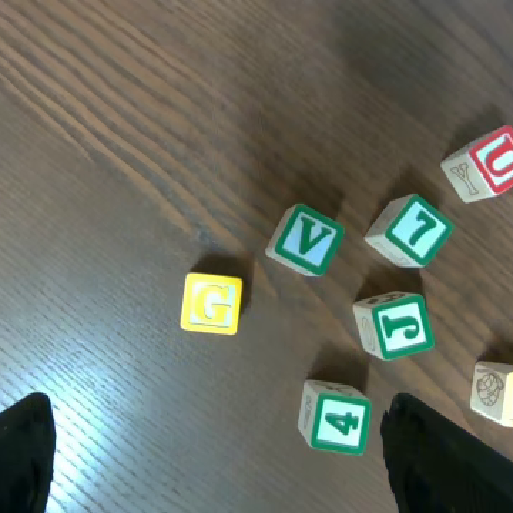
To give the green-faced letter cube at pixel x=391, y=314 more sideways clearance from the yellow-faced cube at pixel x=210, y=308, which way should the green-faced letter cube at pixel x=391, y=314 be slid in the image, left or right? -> right
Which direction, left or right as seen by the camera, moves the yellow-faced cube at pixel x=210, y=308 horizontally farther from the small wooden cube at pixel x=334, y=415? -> left
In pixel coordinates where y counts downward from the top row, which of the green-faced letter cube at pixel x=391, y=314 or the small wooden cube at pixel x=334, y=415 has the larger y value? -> the small wooden cube
